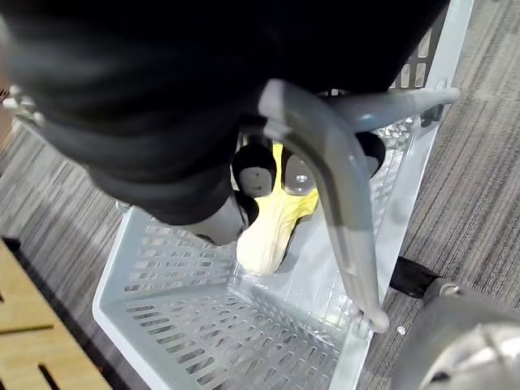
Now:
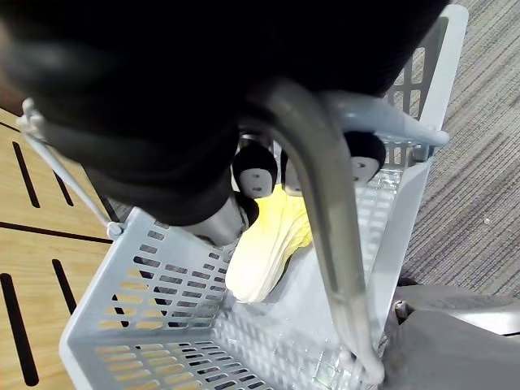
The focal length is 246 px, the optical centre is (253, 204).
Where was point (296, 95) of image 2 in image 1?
on the gripper
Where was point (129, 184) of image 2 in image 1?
on the gripper
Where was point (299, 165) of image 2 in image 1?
on the gripper
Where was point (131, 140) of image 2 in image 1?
on the gripper
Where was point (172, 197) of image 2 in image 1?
on the gripper
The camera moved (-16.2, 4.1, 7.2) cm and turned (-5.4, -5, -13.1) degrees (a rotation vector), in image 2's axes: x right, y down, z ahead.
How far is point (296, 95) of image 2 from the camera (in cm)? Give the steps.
Same point in image 1: it moves with the camera, so can't triangulate
Estimated depth ≈ 5.4 cm
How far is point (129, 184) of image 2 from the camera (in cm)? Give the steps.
Same point in image 1: it moves with the camera, so can't triangulate
Estimated depth ≈ 5.9 cm
